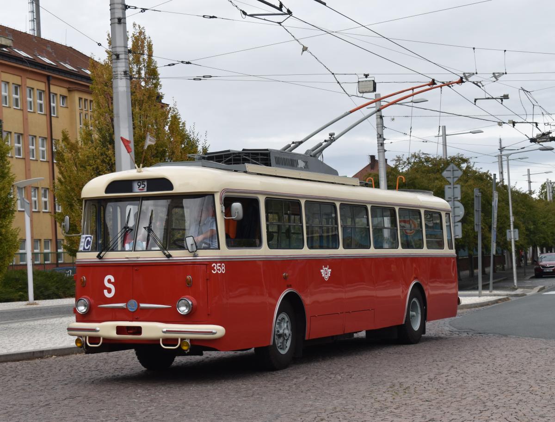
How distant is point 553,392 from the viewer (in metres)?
9.95

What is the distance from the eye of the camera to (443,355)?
14156mm

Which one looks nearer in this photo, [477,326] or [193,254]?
[193,254]

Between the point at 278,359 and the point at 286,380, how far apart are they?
0.95 meters

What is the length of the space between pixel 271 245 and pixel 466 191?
128ft

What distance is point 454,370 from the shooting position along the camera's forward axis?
39.2 ft

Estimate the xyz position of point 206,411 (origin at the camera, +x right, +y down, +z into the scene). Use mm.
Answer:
(-662, 1883, 8930)

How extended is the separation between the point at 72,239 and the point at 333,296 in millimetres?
25371

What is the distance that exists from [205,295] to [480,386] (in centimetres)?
327

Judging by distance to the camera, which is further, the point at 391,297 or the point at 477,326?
the point at 477,326

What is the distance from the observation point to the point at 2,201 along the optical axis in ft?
121

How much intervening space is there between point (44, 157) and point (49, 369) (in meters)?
49.0

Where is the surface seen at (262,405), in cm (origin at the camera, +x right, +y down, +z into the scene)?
(-14, 190, 929)

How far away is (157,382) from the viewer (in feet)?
37.6

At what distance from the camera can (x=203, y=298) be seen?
11.0 m

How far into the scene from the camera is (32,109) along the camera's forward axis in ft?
195

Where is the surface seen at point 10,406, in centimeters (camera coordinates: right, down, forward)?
(-265, 195, 945)

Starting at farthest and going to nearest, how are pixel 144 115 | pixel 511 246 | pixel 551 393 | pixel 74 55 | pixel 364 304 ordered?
pixel 74 55 → pixel 511 246 → pixel 144 115 → pixel 364 304 → pixel 551 393

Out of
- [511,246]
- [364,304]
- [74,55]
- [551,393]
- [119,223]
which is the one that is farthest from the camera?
[74,55]

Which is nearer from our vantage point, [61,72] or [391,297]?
[391,297]

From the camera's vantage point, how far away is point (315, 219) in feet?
44.6

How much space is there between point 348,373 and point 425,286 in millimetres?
5685

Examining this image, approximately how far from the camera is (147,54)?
31.7 m
